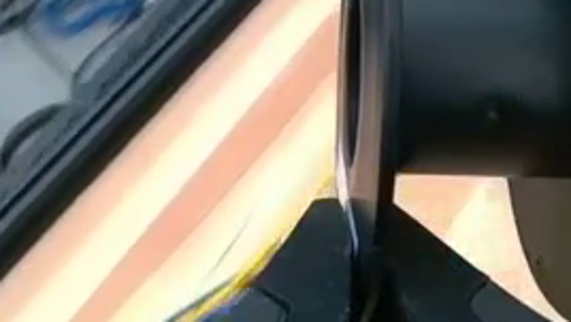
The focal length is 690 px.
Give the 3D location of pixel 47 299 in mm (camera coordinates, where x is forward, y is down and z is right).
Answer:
(325, 64, -110)

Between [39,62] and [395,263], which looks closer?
[395,263]

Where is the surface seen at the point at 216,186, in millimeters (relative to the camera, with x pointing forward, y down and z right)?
(339, 12, -34)

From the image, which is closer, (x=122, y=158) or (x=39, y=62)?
(x=122, y=158)

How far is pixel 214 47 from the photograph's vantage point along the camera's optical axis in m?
0.407

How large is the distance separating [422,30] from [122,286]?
24.1 centimetres

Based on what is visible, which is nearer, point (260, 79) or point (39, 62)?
point (260, 79)

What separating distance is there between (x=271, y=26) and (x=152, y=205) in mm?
134

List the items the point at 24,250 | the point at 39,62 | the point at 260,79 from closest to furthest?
the point at 24,250 → the point at 260,79 → the point at 39,62

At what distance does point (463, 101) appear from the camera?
0.355 feet

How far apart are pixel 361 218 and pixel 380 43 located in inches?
0.93

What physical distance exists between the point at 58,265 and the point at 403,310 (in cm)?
29.3

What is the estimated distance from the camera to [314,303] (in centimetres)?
7.1

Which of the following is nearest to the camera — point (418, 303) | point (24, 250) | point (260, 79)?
point (418, 303)

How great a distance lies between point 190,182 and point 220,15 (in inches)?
4.60

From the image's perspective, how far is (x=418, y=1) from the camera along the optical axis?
0.368ft

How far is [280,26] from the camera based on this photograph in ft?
1.331

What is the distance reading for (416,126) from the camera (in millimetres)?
109

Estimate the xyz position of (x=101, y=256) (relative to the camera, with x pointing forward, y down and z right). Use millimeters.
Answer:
(332, 45, -88)

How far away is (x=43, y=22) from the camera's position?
193.7cm

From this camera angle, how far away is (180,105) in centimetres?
38.7

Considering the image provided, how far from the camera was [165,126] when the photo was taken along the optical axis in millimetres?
379
